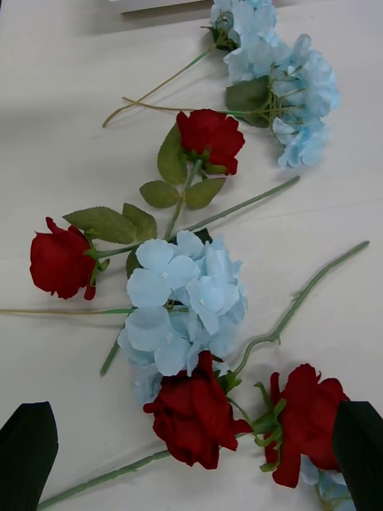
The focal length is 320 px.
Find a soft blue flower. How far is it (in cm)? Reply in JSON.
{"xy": [161, 270], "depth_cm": 26.8}
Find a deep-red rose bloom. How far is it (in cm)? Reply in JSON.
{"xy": [193, 419], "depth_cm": 25.3}
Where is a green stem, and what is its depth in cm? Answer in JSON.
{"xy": [299, 299], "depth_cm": 34.5}
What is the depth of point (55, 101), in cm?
49.7
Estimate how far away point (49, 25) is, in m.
0.578
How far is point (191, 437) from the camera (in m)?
0.248
